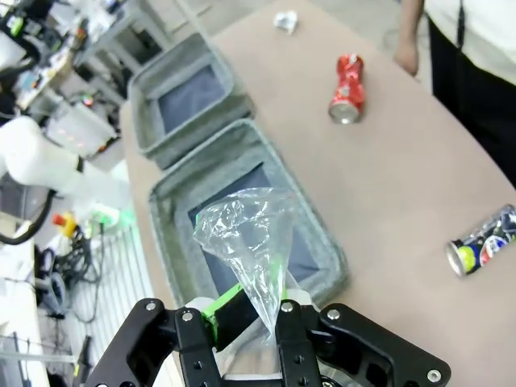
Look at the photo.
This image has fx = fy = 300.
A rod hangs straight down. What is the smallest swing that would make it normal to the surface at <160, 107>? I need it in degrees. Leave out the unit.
5

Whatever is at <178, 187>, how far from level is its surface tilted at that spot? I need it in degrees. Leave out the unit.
84

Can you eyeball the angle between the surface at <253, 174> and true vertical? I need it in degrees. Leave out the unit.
85

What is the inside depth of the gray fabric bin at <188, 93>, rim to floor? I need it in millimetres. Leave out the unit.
81

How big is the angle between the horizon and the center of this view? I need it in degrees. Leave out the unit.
57

